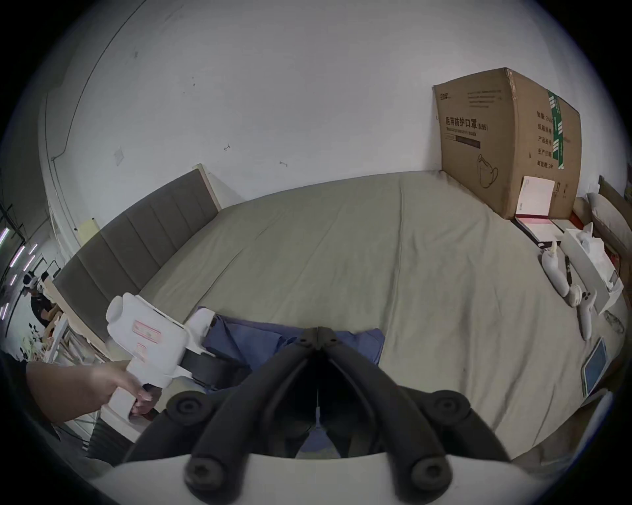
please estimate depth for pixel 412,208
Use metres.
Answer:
0.557 m.
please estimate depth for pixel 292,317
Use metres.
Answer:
0.345 m.
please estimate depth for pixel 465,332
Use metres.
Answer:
0.221 m.
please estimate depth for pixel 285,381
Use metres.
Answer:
0.063 m.
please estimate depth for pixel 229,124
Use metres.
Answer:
0.879 m.
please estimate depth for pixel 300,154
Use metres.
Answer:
0.968 m.
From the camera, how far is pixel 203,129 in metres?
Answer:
0.899 m.
